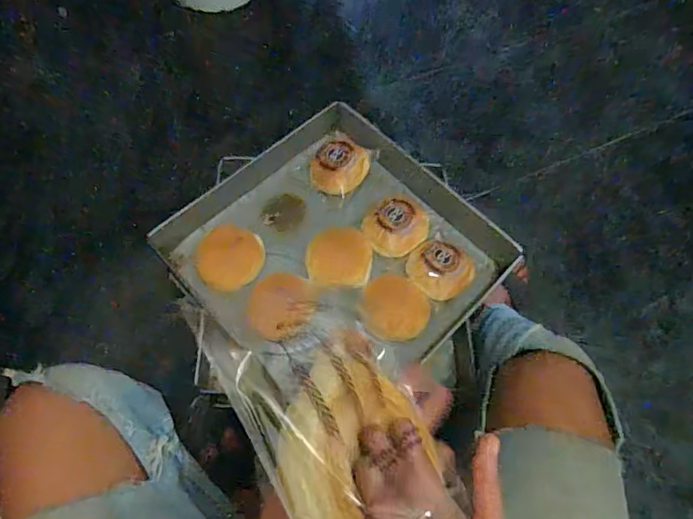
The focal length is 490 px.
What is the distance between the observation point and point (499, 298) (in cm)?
98.0

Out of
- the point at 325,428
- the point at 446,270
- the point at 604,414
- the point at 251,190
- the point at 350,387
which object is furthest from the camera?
the point at 251,190

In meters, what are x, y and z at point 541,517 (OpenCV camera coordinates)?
(0.171, 0.226, 0.434)

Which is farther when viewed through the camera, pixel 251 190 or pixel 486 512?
pixel 251 190

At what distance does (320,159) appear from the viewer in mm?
857

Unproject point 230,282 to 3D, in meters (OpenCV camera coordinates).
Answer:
(-0.177, 0.035, 0.742)

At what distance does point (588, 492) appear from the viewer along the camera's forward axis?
45.2 cm

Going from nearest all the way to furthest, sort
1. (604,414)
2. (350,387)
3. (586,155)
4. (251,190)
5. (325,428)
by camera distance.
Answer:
(325,428), (350,387), (604,414), (251,190), (586,155)

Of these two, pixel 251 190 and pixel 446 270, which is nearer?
pixel 446 270

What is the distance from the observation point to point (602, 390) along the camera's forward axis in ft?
1.708

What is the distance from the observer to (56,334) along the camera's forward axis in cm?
84.3

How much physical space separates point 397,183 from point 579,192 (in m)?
0.491

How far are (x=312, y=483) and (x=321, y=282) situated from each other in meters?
0.567

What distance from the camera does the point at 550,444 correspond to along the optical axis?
0.461 meters

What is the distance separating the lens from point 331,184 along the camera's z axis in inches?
33.10

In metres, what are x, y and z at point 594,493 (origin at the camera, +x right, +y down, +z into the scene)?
(0.227, 0.215, 0.454)

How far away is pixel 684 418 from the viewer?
2.762 ft

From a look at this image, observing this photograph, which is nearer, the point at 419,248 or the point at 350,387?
the point at 350,387

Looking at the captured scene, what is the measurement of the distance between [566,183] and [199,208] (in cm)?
83.7

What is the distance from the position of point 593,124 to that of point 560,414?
0.932 metres

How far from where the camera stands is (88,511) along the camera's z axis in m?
0.412

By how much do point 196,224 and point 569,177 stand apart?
0.858 metres

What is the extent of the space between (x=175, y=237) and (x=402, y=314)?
0.382m
